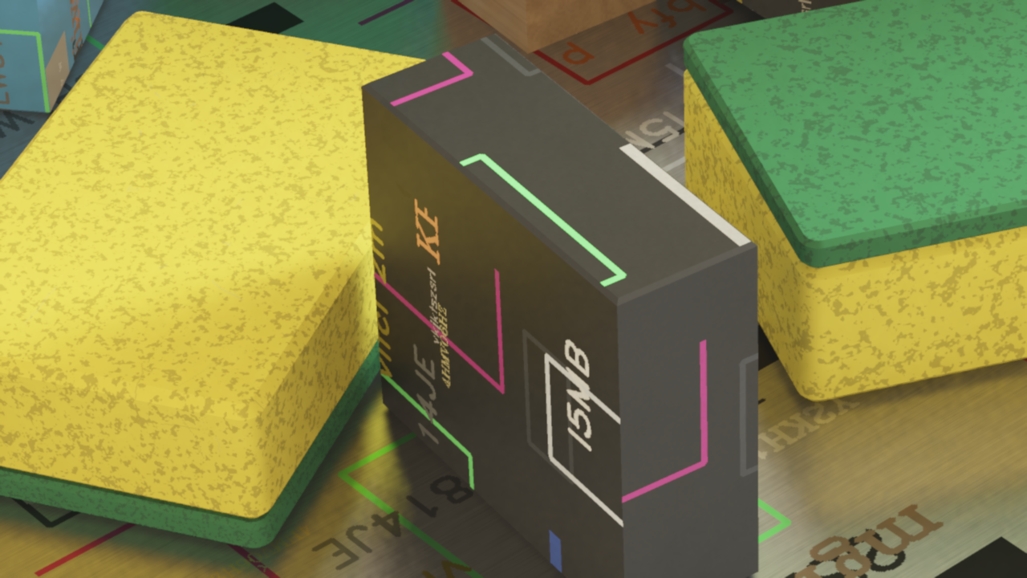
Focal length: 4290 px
The box at (563,320) sits 28 inches from the camera.
The distance between the camera and the sponge at (189,279) comes out to 30 inches.
The scene depth at the spot at (374,301) is 31 inches.
The range from the camera to the spot at (971,221) is 30 inches.
Looking through the camera, the spot at (114,96) is about 32 inches away.
The range from the camera to the spot at (151,113) is 32 inches.
